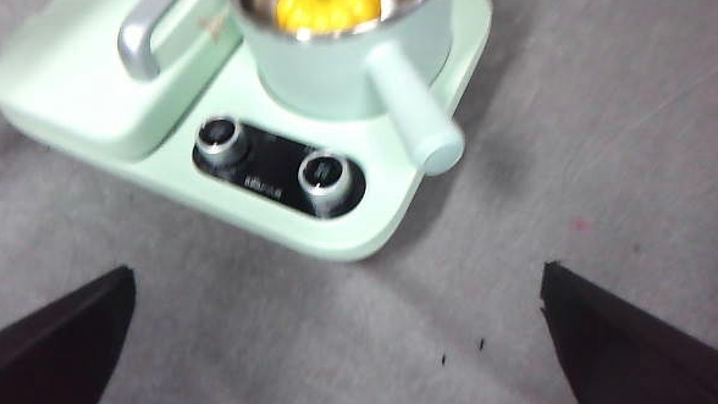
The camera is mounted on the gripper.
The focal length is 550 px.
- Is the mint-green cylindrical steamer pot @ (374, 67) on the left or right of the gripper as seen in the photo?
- Right
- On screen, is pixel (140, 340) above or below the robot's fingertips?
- Below
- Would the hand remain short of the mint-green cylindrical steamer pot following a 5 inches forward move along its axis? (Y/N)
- Y
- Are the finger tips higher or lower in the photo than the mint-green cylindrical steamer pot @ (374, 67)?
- Lower
